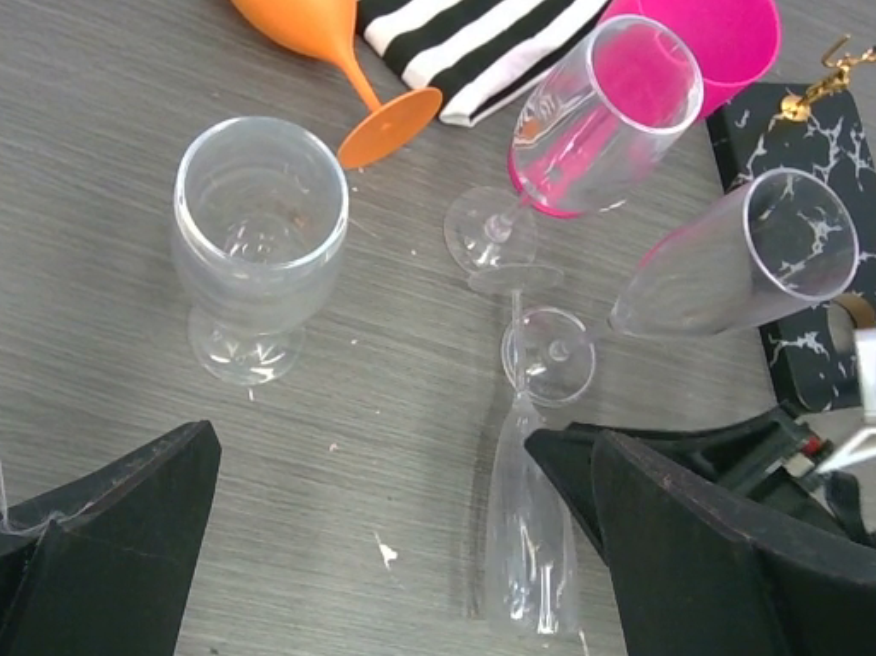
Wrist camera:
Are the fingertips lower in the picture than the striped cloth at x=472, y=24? Yes
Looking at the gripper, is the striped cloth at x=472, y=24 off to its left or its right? Right
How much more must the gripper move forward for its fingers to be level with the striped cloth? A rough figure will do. Approx. 16 in
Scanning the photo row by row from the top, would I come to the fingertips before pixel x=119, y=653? Yes
